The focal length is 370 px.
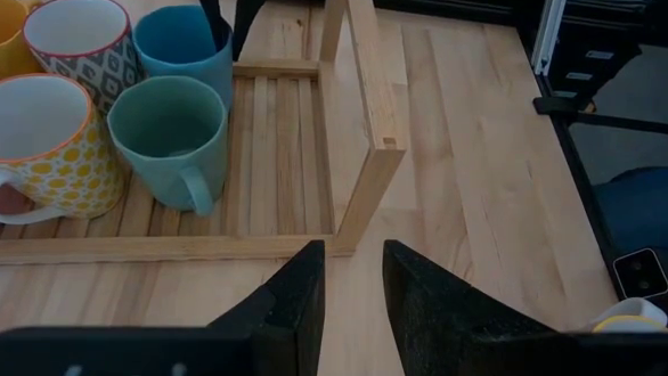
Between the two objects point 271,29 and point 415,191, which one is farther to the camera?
point 271,29

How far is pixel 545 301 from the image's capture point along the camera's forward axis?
0.36 m

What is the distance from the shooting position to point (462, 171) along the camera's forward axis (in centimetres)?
43.4

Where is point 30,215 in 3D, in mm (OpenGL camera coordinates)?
(-240, -22, -283)

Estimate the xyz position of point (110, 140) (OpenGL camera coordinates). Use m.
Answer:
(-0.187, 0.039, -0.303)

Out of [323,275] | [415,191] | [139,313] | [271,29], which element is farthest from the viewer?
[271,29]

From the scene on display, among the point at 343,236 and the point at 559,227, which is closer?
the point at 343,236

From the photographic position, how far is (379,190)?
0.26 metres

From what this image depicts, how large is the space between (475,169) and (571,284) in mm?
155

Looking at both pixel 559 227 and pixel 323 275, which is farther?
pixel 559 227

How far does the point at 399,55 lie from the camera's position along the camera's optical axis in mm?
529

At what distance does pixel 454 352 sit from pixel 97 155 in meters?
0.31

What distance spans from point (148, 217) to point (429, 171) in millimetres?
300

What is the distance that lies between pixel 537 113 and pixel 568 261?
21.4 cm

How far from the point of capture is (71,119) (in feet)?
0.92

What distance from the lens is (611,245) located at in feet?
1.30

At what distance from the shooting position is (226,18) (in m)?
0.52

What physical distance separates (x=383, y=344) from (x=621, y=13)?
0.69m

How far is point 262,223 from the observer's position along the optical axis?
0.36 metres

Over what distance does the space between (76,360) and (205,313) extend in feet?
1.00

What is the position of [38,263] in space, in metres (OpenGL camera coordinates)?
(-0.257, -0.066, -0.310)

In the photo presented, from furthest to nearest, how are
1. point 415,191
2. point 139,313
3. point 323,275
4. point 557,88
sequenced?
1. point 557,88
2. point 415,191
3. point 139,313
4. point 323,275

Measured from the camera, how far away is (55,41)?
304 millimetres
